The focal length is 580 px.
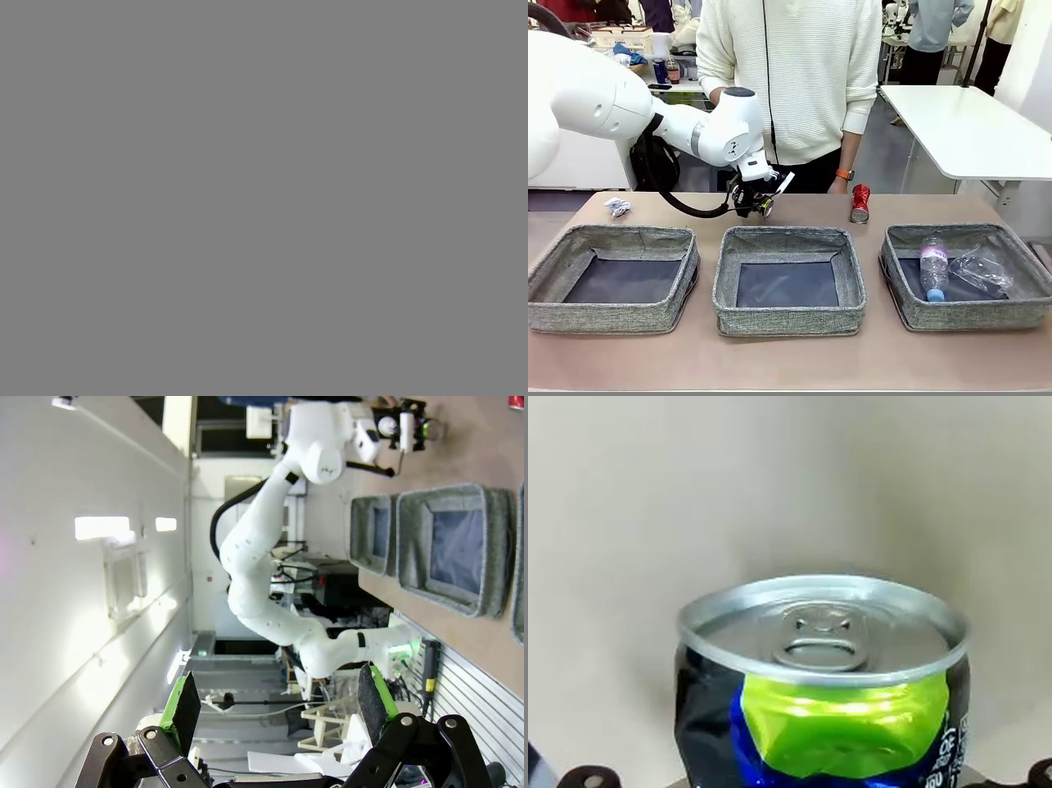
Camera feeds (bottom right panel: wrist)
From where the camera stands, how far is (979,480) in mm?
124

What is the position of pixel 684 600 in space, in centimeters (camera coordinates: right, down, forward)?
(-2.8, 0.2, 15.4)

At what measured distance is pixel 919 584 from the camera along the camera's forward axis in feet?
0.456

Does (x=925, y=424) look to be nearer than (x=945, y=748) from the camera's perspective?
No

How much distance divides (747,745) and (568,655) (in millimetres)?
98

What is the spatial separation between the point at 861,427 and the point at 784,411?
0.018m

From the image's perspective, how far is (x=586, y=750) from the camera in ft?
0.629

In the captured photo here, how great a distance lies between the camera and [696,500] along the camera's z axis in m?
0.140

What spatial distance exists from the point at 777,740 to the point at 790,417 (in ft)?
0.233

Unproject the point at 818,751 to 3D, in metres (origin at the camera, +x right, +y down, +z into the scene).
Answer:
(0.005, 0.027, 0.094)

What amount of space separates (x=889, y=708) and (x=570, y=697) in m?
0.125

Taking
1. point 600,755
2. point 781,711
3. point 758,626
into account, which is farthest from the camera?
point 600,755

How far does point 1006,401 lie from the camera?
11.5 cm

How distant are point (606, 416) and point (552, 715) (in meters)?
0.107

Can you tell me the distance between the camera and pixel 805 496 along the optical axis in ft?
0.441

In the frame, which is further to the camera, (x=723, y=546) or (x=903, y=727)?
(x=723, y=546)

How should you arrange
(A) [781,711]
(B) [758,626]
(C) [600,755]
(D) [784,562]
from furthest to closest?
(C) [600,755], (D) [784,562], (B) [758,626], (A) [781,711]

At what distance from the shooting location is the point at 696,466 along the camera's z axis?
5.35 inches

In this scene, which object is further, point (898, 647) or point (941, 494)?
point (941, 494)

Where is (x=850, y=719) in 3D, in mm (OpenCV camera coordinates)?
(10, 21, 93)

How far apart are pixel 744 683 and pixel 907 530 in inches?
2.33

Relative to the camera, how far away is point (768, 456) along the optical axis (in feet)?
0.431

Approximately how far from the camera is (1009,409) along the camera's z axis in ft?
0.380
